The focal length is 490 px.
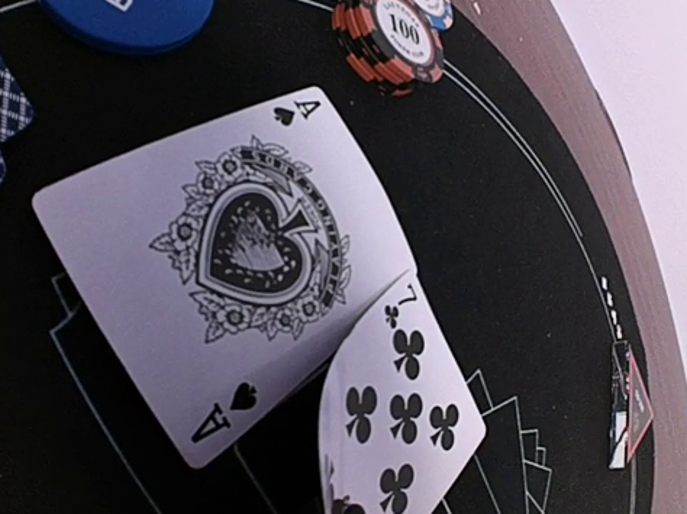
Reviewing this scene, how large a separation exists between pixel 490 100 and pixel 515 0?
136mm

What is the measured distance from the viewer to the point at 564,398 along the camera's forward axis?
19.3 cm

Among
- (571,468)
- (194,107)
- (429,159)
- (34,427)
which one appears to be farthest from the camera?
(571,468)

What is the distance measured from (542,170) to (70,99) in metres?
0.208

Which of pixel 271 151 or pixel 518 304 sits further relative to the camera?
pixel 518 304

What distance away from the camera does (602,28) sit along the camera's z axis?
34.4 cm

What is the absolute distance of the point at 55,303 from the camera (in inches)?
3.04

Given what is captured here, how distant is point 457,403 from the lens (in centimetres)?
13.8

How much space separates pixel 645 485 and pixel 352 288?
27.9 centimetres

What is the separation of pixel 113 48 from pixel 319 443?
9.9cm

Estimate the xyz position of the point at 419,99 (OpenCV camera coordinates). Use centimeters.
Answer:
(2.7, -5.6, 16.6)

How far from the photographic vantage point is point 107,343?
0.270 feet

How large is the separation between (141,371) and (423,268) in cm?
8.9

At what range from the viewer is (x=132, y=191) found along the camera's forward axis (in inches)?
3.58

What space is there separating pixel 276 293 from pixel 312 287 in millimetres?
10

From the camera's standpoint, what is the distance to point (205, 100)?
10.8 centimetres

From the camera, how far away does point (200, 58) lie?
110 millimetres

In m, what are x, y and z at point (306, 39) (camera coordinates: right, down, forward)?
(-0.011, -0.064, 0.136)

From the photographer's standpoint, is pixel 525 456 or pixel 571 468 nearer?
pixel 525 456

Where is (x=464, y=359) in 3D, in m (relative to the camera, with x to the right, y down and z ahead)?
(0.038, 0.032, 0.150)

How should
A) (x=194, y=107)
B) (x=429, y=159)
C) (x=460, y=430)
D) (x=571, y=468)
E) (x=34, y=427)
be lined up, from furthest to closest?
(x=571, y=468), (x=429, y=159), (x=460, y=430), (x=194, y=107), (x=34, y=427)

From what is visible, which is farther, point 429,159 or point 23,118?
point 429,159

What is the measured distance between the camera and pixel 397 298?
132 mm
